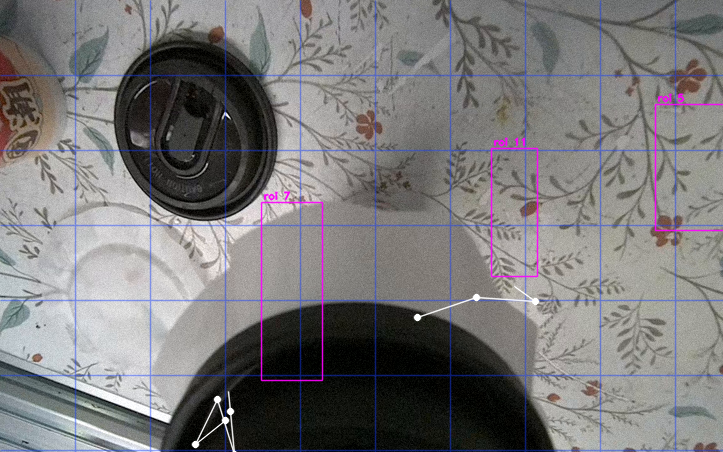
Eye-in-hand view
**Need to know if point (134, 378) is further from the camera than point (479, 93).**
Yep.

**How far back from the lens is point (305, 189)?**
Around 251 millimeters.

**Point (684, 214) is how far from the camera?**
Around 244 millimeters.

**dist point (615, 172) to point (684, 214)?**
Around 48 millimeters.

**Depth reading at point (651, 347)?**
Around 266 millimeters.

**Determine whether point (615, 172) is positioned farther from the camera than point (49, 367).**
Nope.

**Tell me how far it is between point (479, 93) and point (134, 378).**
Around 288 millimeters.

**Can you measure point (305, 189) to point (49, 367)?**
Around 229 millimeters.

